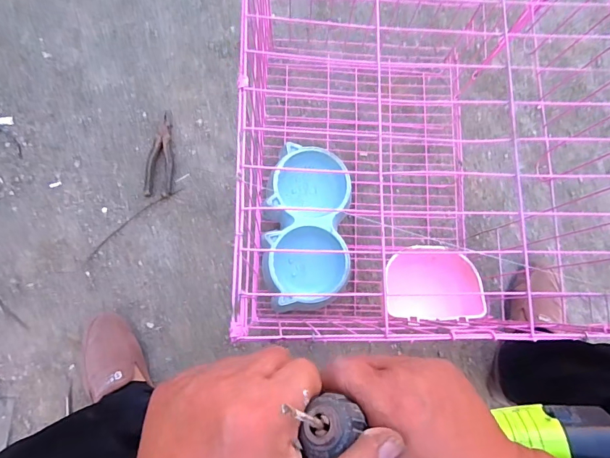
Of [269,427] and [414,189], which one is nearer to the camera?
[269,427]

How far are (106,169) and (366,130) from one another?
48.9cm

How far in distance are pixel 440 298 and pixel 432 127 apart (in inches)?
13.24

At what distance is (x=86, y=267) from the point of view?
722 mm

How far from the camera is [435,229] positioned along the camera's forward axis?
746mm

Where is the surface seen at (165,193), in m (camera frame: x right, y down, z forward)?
(-0.253, -0.065, 0.732)

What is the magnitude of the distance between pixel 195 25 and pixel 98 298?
55.0 cm

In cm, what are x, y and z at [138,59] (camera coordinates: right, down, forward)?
(-31.8, -32.5, 77.3)

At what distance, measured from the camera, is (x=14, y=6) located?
0.767m

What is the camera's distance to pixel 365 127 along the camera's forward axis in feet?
2.514

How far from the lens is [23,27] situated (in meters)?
0.764

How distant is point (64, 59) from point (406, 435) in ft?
2.836

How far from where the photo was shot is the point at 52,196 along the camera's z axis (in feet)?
2.400

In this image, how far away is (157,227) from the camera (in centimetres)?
73.5

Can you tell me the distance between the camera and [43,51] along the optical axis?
0.761 metres

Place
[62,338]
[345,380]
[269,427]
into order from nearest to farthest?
[269,427]
[345,380]
[62,338]

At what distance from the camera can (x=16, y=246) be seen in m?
0.718

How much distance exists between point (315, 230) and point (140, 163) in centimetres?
35.5

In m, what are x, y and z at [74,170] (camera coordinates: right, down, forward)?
(-0.422, -0.107, 0.740)

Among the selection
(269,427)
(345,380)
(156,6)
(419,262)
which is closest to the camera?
(269,427)

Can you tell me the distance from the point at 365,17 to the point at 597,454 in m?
0.793

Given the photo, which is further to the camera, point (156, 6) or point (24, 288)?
point (156, 6)

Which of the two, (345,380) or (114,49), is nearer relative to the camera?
(345,380)
